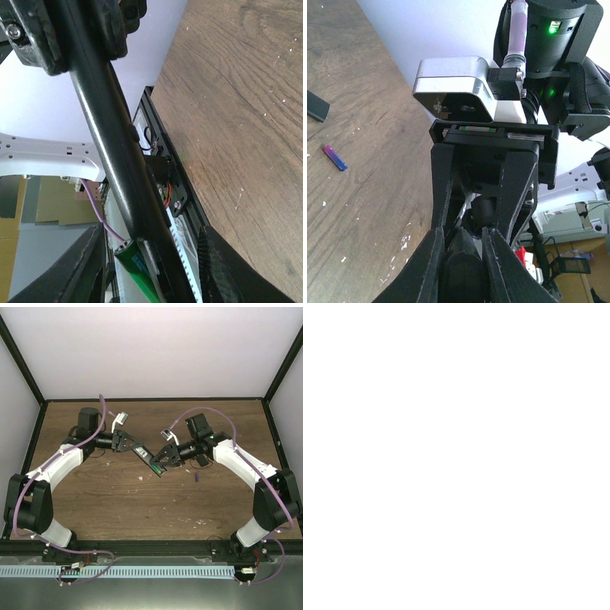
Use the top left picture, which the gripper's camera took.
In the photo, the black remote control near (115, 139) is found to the left of the gripper.
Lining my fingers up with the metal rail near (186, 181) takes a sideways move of 4.9 cm to the right.
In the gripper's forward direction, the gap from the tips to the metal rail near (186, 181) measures 33.7 cm.
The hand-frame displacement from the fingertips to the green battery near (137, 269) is 0.9 cm to the left, 0.3 cm down and 1.1 cm back.
